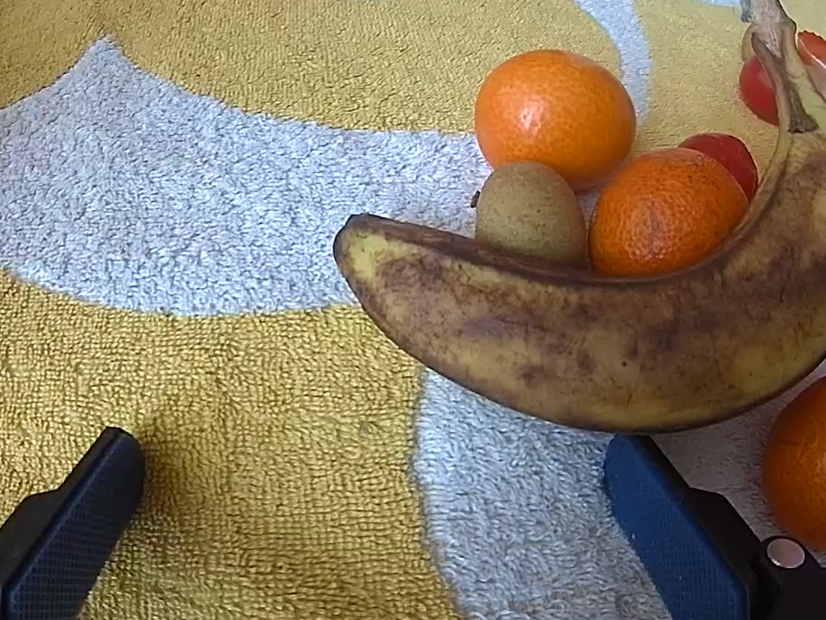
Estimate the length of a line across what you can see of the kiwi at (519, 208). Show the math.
True size ≈ 2.4 cm
Edge pixels: (476, 201), (583, 219)
Size in pixels = √((583 − 476)² + (219 − 201)²) = 109 px
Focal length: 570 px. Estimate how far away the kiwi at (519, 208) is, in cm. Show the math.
Distance = focal length × true size ÷ size in pixels = 570 × 2.4 ÷ 109 = 12.6 cm
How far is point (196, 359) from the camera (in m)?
0.12
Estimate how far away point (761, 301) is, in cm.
8.1
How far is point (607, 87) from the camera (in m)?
0.13
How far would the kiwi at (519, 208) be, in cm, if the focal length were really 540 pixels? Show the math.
Distance = focal length × true size ÷ size in pixels = 540 × 2.4 ÷ 109 = 11.9 cm
